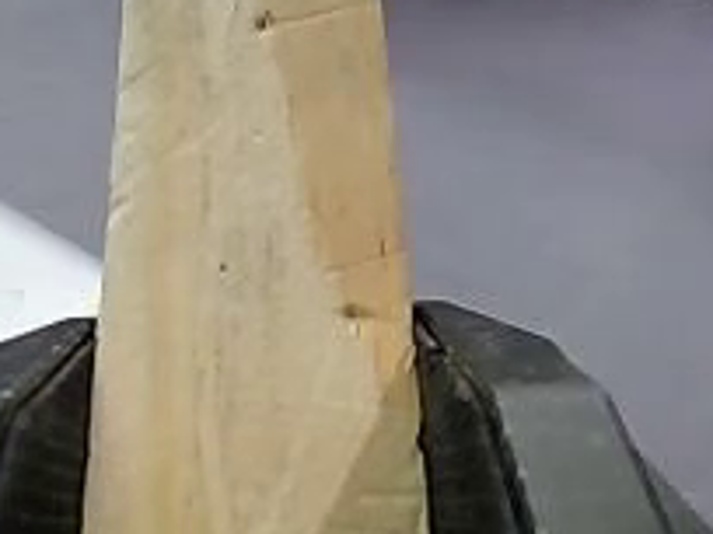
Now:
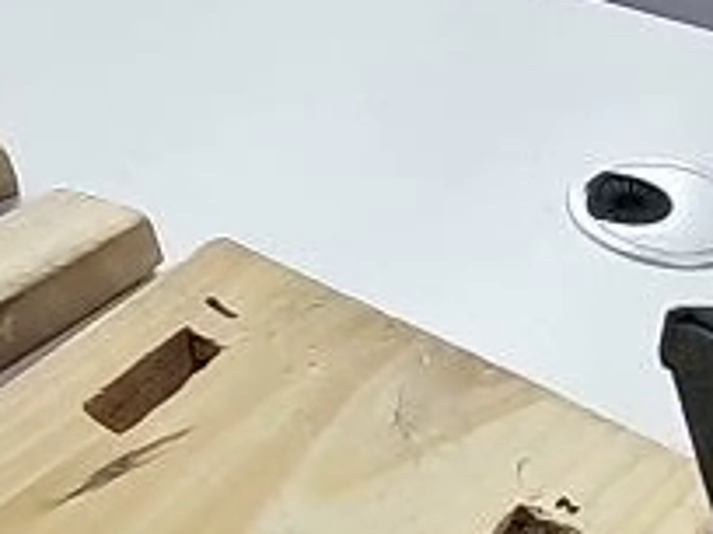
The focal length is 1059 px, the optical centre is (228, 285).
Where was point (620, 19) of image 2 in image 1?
hidden
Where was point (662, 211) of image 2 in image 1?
out of view
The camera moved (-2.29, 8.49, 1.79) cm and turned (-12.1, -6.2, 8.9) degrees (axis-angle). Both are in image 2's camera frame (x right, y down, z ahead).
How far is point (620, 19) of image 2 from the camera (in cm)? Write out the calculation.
Same point in image 1: hidden, so can't triangulate
Estimated depth ≈ 42.4 cm
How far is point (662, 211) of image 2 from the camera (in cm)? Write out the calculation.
Same point in image 1: out of view, so can't triangulate
Estimated depth ≈ 32.0 cm
